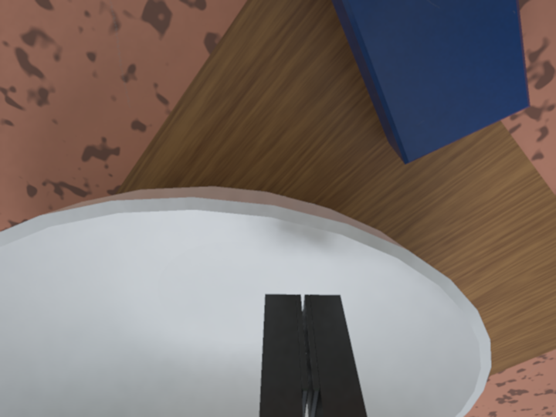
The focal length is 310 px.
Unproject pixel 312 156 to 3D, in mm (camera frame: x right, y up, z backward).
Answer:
(13, 19, -112)

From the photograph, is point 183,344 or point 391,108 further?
point 183,344

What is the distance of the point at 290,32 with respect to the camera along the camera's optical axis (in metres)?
0.090

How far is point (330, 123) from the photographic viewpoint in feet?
0.346

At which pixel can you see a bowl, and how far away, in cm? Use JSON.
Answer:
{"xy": [201, 307], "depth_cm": 15.5}

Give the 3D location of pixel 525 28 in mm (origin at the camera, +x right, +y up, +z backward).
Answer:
(72, 53, -90)

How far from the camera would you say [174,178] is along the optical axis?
0.384 ft

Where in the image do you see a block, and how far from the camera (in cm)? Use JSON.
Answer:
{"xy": [437, 66], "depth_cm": 7.7}

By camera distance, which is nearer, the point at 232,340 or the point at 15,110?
the point at 15,110

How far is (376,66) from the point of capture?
7.7 cm

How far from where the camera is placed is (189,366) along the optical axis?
0.570 ft

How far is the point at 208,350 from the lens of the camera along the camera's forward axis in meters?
0.175

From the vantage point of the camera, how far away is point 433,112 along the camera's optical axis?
0.084 metres

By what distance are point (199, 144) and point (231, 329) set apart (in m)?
0.104

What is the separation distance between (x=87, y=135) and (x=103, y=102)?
1.5 centimetres

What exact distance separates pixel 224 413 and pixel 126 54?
0.183 metres

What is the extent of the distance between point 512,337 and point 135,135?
22.3 centimetres

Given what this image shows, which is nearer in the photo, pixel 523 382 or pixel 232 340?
pixel 232 340

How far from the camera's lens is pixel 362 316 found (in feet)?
0.477
